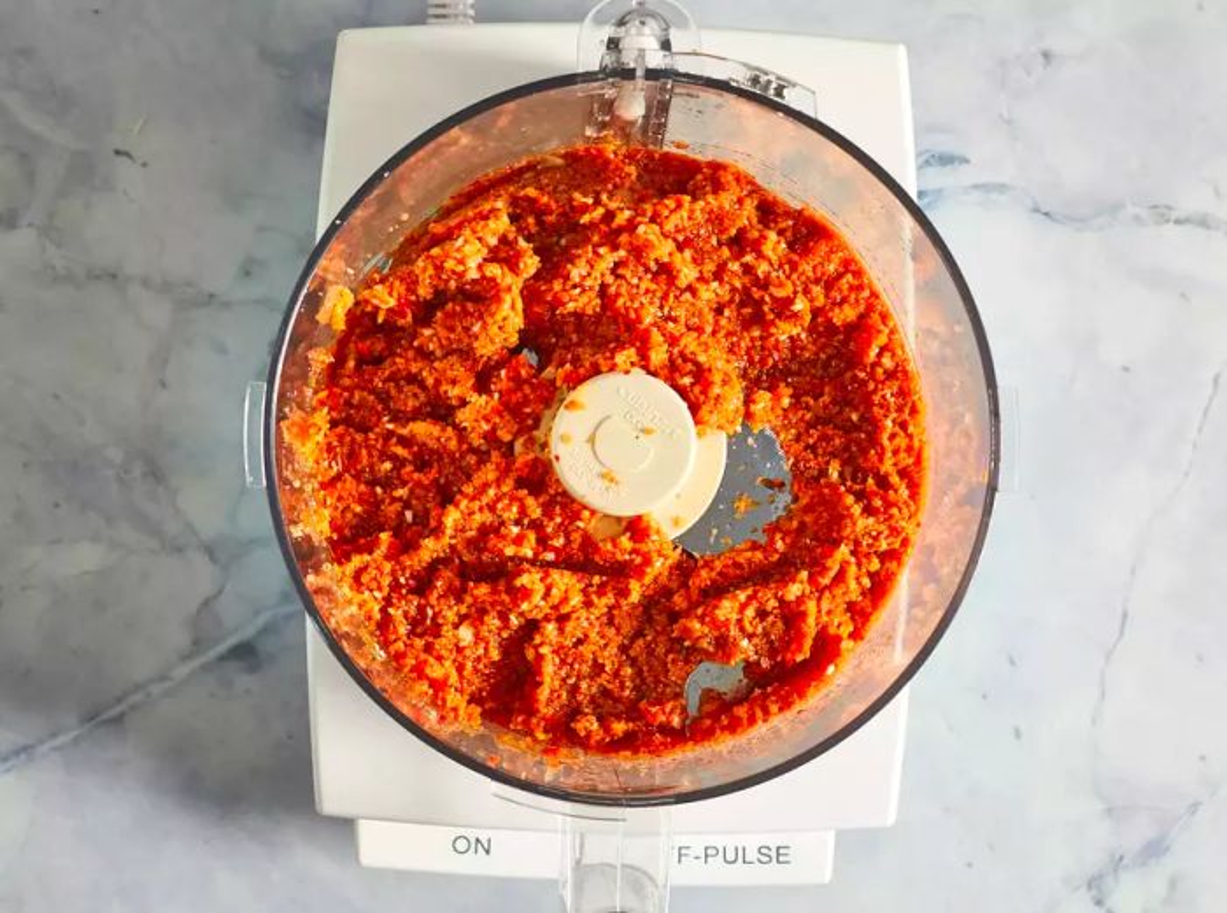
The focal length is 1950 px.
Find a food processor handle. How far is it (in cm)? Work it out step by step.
Position in the image: (616, 863)
Opposite edges: (560, 877), (672, 849)
Size in the image = sqrt((672 - 560)^2 + (877 - 849)^2) = 115 px
Real size ≈ 3.3 cm
Depth = focal length * real size / size in the image = 1950 * 3.3 / 115 = 56.0 cm
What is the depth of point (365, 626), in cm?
56.1
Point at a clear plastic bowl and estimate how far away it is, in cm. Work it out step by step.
Position in the image: (896, 272)
Opposite edges: (528, 88), (854, 729)
Size in the image = sqrt((854 - 528)^2 + (729 - 88)^2) = 719 px
Real size ≈ 20.7 cm
Depth = focal length * real size / size in the image = 1950 * 20.7 / 719 = 56.1 cm
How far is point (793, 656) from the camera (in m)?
0.562
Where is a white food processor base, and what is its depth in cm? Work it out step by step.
Position in the image: (370, 740)
Opposite edges: (553, 873), (567, 25)
Size in the image = sqrt((567 - 553)^2 + (873 - 25)^2) = 848 px
Real size ≈ 25.4 cm
Depth = focal length * real size / size in the image = 1950 * 25.4 / 848 = 58.4 cm
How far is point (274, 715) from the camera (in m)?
0.653
